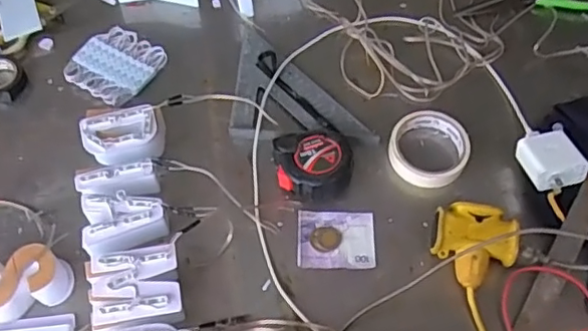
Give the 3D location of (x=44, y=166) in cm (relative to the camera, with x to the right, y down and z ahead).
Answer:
(-29.4, 0.1, 70.1)

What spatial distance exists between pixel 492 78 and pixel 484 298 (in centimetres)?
28.6

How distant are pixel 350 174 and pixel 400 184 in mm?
60

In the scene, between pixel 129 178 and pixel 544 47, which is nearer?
pixel 129 178

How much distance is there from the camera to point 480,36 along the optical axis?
0.80 metres

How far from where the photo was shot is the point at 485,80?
0.75m

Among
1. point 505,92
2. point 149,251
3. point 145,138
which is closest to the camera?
point 149,251

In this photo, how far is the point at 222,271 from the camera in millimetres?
633

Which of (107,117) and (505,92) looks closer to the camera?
(107,117)

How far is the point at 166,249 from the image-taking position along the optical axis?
594 mm

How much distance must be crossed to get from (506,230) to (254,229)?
26.5 cm

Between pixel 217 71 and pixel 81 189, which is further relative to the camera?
pixel 217 71

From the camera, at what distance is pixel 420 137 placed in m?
0.72

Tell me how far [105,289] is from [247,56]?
35.6 centimetres

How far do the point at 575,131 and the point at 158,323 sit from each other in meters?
0.51

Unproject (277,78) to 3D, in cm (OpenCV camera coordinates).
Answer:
(-2.1, -11.1, 76.0)

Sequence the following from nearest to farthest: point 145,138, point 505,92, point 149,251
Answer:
1. point 149,251
2. point 145,138
3. point 505,92

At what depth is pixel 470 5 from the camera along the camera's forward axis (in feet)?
2.77

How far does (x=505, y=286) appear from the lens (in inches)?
24.31

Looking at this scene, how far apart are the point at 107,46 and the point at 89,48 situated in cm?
2.3

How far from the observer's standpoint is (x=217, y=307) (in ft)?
2.00

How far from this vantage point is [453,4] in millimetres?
843

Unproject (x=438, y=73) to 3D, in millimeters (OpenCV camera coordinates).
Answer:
(186, -118, 763)
